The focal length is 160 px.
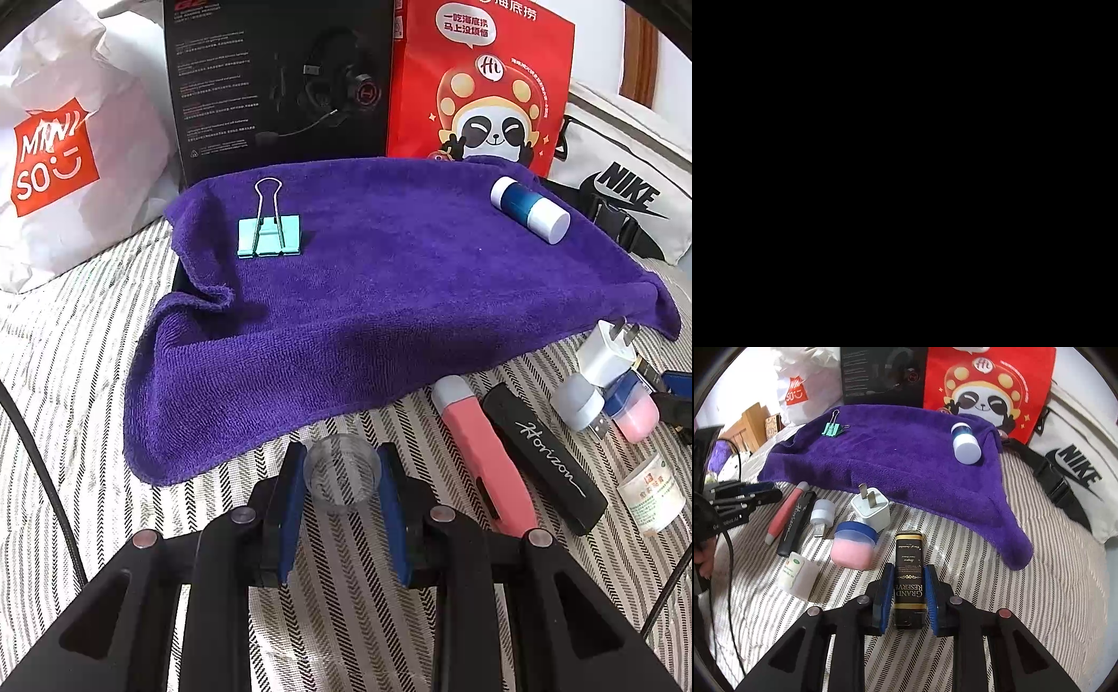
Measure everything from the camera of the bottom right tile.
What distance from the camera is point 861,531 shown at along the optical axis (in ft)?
0.402

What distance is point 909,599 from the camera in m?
0.102

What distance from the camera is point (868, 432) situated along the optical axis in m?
0.245

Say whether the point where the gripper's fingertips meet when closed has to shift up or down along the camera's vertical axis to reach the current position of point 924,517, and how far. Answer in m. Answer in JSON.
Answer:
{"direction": "up", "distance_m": 0.046}

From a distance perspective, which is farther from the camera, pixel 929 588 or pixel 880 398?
pixel 880 398

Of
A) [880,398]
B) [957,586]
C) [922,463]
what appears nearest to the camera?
[957,586]

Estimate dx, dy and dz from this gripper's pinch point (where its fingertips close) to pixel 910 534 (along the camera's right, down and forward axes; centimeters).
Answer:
(0.0, -3.0, 0.4)

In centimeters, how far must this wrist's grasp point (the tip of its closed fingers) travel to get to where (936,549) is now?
3.0

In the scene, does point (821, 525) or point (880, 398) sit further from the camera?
point (880, 398)

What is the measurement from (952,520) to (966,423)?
7.86 inches

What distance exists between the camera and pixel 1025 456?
0.748 feet

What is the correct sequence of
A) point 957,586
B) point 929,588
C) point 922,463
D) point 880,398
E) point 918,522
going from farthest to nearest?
point 880,398 → point 922,463 → point 918,522 → point 957,586 → point 929,588

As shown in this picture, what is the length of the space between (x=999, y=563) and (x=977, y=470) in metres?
0.126

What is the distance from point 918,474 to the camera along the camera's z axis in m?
0.183

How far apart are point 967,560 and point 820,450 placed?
0.264 metres

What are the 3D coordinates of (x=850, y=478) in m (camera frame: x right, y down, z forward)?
(-0.059, -0.049, 0.150)

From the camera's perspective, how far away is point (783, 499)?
166mm

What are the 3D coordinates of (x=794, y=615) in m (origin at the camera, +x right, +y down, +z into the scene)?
(-0.097, 0.075, 0.097)

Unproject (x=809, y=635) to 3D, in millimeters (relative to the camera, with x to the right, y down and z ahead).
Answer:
(-41, 44, 46)

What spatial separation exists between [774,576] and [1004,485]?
29.5cm

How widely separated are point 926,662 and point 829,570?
0.353ft

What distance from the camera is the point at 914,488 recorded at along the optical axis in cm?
13.3

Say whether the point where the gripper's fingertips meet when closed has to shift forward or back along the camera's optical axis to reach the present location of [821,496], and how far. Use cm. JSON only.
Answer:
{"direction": "forward", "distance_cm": 3.8}

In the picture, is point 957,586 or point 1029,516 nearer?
point 957,586

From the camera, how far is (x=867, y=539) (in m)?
0.122

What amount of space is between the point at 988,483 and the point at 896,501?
97 millimetres

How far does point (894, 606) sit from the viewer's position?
0.337ft
